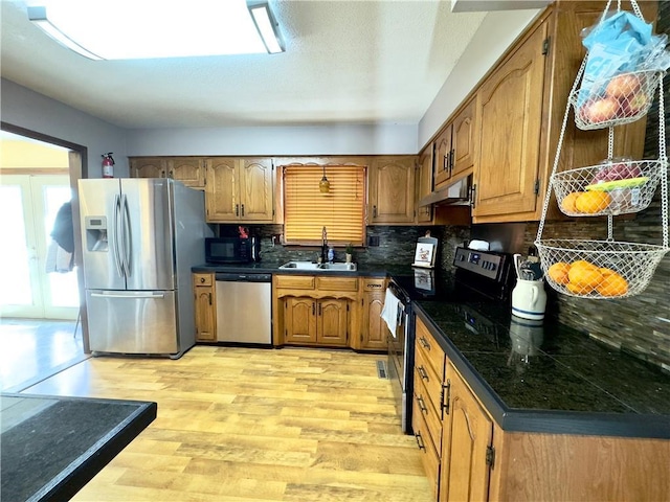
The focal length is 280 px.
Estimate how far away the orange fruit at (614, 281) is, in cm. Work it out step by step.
Edges: (596, 287), (628, 287)
Physical span ≈ 9.8 cm
Span in the image = 628 - 596 = 32 px
Depth = focal length · physical span / span in the image = 280 · 9.8 / 32 = 85.8 cm
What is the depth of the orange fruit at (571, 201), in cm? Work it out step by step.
Edges: (562, 210), (582, 193)
Physical span ≈ 8.6 cm
Span in the image = √((582 - 562)² + (210 - 193)²) = 26 px
Depth = focal length · physical span / span in the image = 280 · 8.6 / 26 = 92.6 cm
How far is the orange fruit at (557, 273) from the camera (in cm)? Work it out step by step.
Edges: (561, 261), (561, 285)
Physical span ≈ 8.0 cm
Span in the image = 285 - 261 = 24 px
Depth = focal length · physical span / span in the image = 280 · 8.0 / 24 = 93.3 cm
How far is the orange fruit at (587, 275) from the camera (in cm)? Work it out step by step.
Edges: (567, 277), (602, 277)
Physical span ≈ 11.1 cm
Span in the image = 602 - 567 = 35 px
Depth = focal length · physical span / span in the image = 280 · 11.1 / 35 = 88.8 cm
